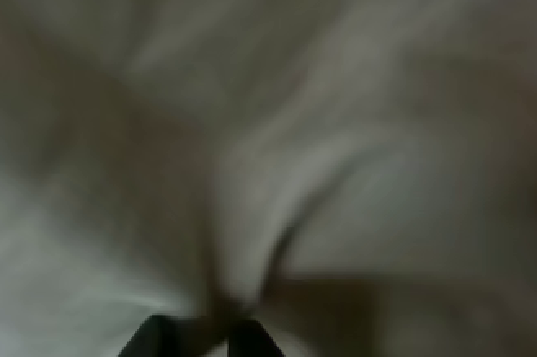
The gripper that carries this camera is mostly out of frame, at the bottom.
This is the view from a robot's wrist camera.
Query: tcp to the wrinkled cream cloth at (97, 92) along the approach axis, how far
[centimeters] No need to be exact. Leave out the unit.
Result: 11
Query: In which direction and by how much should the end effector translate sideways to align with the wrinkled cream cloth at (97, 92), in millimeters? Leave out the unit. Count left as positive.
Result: 37
